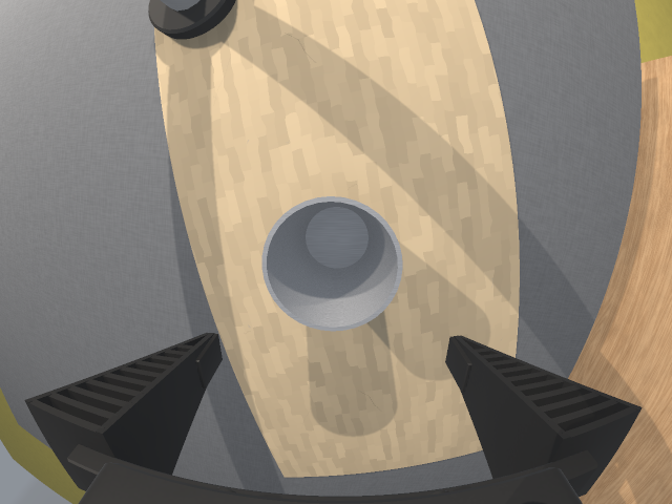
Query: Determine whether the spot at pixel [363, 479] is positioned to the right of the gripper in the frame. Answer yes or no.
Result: Yes.
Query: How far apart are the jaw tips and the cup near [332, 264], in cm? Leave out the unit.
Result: 16.2
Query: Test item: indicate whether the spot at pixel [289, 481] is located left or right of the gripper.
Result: left
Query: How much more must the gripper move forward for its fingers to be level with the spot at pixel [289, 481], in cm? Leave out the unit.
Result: 17.8
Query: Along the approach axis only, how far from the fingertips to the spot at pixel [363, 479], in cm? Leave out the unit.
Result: 17.3
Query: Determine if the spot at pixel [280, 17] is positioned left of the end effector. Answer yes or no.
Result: Yes.
